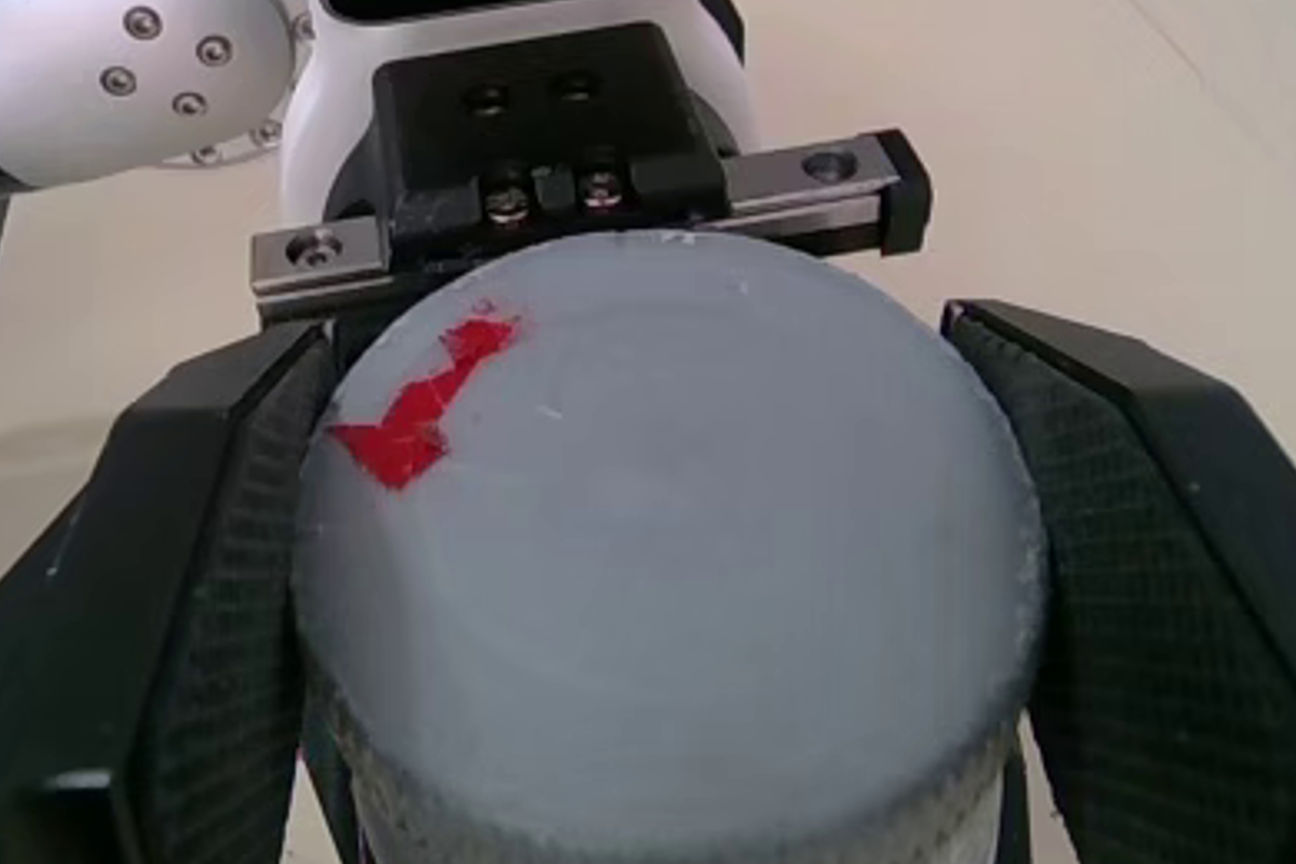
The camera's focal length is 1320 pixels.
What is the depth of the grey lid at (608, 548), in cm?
8.0
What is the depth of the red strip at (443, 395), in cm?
9.2
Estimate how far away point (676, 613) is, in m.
0.076
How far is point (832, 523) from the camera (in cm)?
7.9
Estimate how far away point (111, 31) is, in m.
0.204
